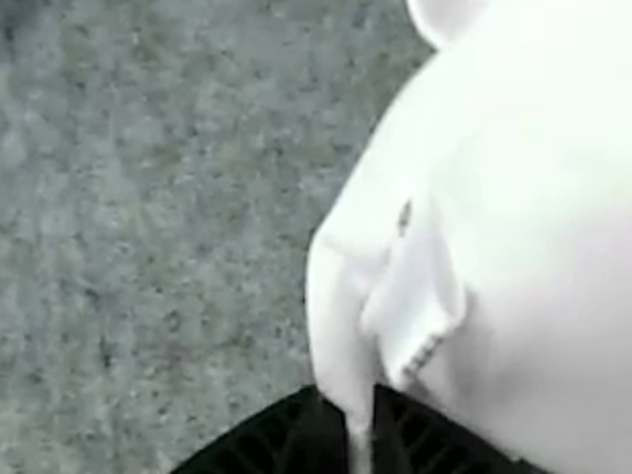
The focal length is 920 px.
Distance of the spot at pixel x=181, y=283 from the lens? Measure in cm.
14.2 cm.
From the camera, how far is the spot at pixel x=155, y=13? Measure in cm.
14.0 cm.
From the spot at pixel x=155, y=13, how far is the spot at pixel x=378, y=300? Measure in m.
0.054 m.
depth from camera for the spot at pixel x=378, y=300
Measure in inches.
4.9 in.
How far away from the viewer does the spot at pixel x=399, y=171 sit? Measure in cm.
12.3 cm.
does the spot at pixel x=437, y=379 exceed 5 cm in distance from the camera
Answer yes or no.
Yes.
